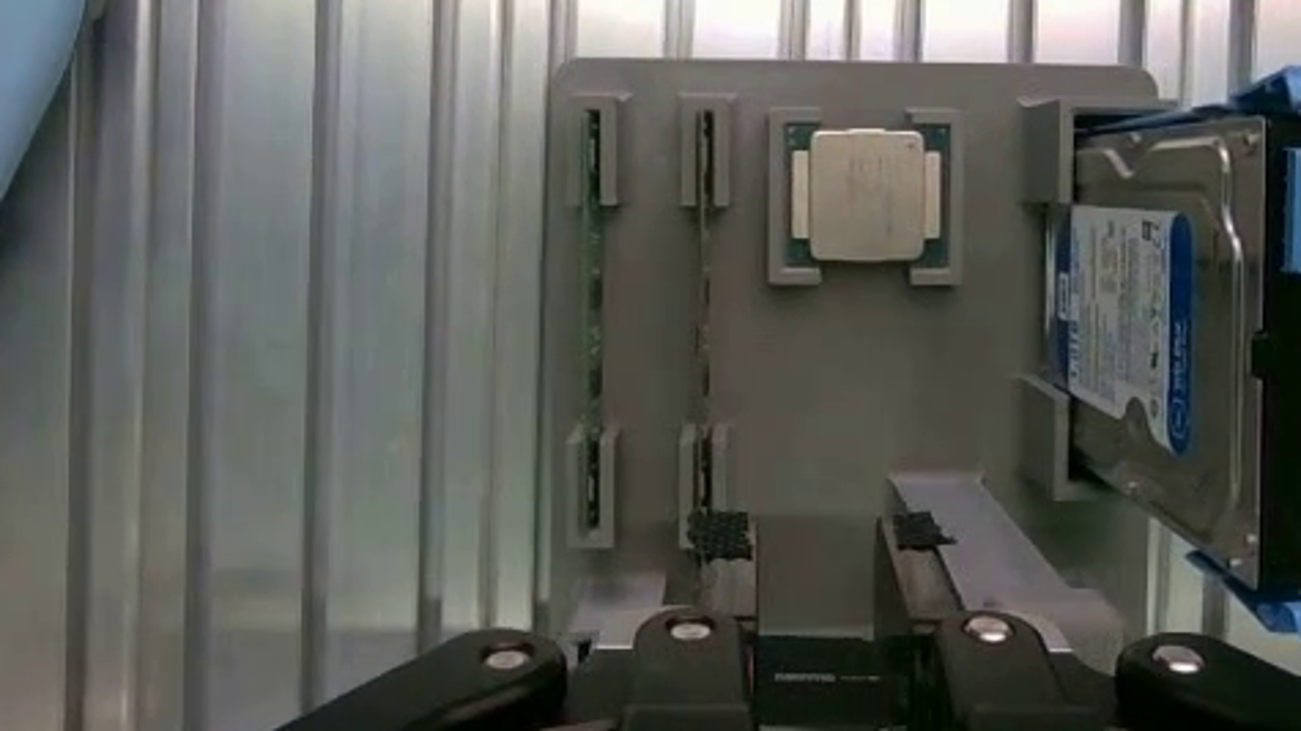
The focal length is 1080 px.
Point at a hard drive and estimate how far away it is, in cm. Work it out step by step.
Location: (1217, 236)
Edges: (1204, 555), (1219, 117)
Size in the image = √((1219 - 1204)² + (555 - 117)²) = 438 px
Physical size ≈ 10.1 cm
Distance = focal length × physical size / size in the image = 1080 × 10.1 / 438 = 24.9 cm
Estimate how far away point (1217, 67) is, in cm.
38.3
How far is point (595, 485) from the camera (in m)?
0.35
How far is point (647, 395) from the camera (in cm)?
36.6
